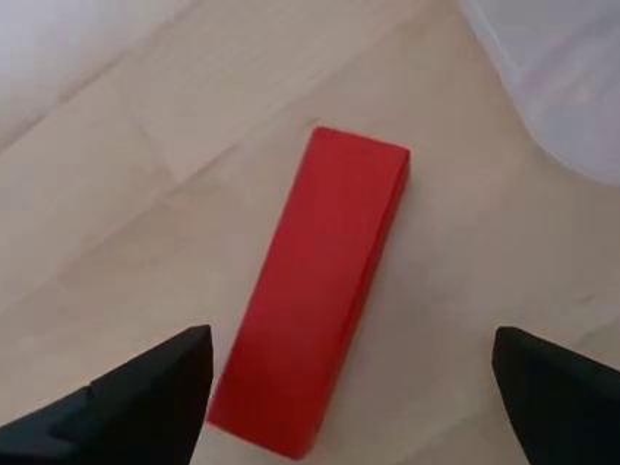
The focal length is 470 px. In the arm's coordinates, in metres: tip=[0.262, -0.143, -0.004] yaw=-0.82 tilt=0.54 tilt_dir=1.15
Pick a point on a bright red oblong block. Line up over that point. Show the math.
Bright red oblong block: pixel (313, 290)
Spot straight below the gripper: (363, 337)
Error right in the image ≈ -0.011 m
Error up in the image ≈ 0.012 m
Image right, in the arm's axes = (cos(yaw), sin(yaw)) = (cos(-0.82), sin(-0.82)) = (0.682, -0.731)
Image up, in the arm's axes = (-sin(yaw), cos(yaw)) = (0.731, 0.682)
Move = error right · image right + error up · image up = -0.011 · (0.682, -0.731) + 0.012 · (0.731, 0.682) = (0.001, 0.016) m
Goal = tip + move = (0.262, -0.143) + (0.001, 0.016) = (0.263, -0.127) m
Distance to move = √(0.001² + 0.016²) = 0.016 m
Already lined up (within 0.02 m)? 0.016 < 0.02, so yes
